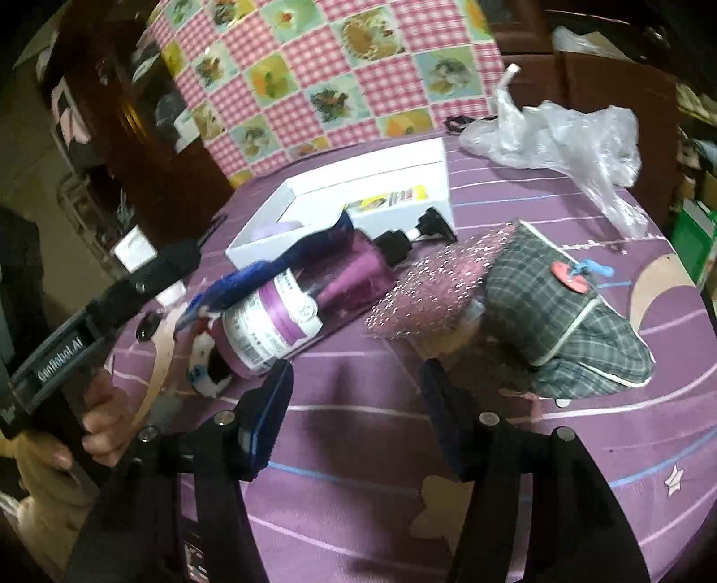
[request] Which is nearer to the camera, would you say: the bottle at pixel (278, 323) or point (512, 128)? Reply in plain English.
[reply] The bottle at pixel (278, 323) is closest.
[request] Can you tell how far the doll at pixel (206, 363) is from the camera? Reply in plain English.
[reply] It's roughly 188 mm from the lens.
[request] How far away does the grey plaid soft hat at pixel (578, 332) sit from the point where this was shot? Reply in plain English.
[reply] The depth is 93 mm.
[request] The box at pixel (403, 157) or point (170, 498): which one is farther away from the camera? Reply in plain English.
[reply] The box at pixel (403, 157) lies farther out.
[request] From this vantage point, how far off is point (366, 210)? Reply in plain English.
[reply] It's roughly 269 mm from the lens.
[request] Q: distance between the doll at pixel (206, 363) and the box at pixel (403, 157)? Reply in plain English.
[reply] Close to 360 mm.
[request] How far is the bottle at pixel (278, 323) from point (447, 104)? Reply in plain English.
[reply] ~551 mm
